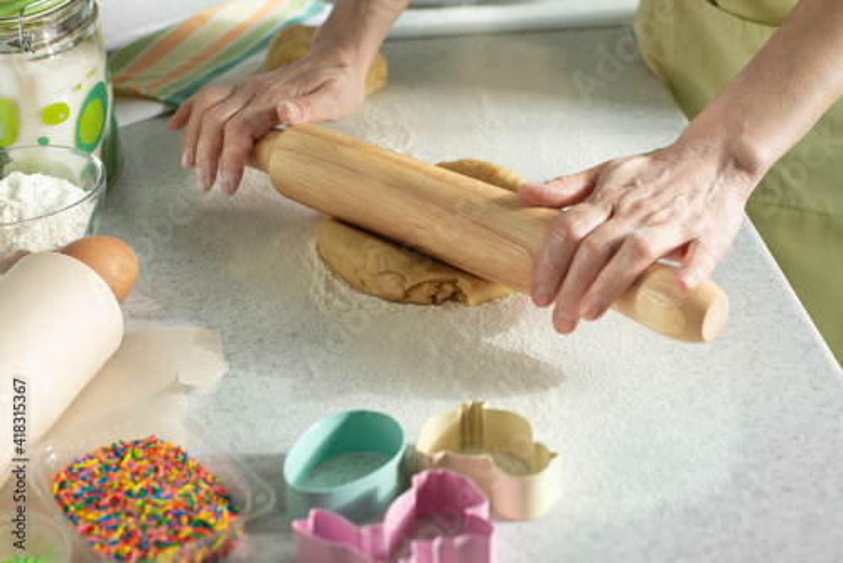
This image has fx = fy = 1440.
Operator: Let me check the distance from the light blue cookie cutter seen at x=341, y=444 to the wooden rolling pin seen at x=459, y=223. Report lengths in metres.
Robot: Estimated: 0.169m.
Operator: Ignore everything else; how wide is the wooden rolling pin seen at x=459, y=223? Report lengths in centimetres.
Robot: About 5.5cm across.
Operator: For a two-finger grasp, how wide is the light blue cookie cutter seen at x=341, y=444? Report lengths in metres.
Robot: About 0.061m across.
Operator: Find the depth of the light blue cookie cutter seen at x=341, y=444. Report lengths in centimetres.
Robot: 81.9cm or so.
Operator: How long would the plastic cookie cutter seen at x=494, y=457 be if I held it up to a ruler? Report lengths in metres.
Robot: 0.085m or so.
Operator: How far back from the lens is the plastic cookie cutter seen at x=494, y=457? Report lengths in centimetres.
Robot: Its depth is about 81.9cm.
